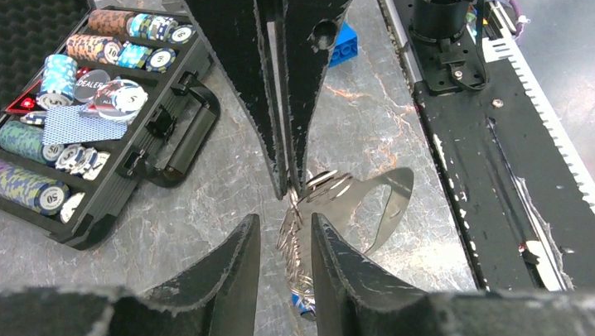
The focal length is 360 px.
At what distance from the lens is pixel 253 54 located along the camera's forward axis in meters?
0.106

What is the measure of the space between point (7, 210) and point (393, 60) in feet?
1.593

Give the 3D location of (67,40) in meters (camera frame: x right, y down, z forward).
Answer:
(-0.319, -0.177, 0.490)

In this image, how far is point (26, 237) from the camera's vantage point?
42.8 cm

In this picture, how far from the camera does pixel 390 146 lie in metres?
0.406

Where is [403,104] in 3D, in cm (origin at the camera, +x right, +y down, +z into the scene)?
(12.5, -7.5, 42.9)

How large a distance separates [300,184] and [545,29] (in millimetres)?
454

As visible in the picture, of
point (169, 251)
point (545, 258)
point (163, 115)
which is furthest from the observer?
point (163, 115)

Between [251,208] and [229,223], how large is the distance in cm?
2.9

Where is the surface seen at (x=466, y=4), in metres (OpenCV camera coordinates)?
(0.188, -0.183, 0.408)

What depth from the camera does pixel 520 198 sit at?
35.2cm

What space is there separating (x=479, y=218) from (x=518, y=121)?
0.124 metres

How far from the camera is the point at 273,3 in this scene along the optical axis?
0.323ft

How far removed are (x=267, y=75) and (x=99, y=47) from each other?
460 millimetres

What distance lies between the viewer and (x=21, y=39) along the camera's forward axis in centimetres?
50.1

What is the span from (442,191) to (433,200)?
0.014m

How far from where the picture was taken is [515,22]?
456mm

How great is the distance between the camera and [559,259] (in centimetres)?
32.0

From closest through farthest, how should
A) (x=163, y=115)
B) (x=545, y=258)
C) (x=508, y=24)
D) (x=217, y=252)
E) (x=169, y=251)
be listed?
(x=217, y=252), (x=545, y=258), (x=169, y=251), (x=163, y=115), (x=508, y=24)

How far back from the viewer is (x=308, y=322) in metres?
0.331

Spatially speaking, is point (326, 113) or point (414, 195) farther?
point (326, 113)

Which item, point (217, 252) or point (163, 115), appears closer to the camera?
point (217, 252)

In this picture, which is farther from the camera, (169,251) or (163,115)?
(163,115)
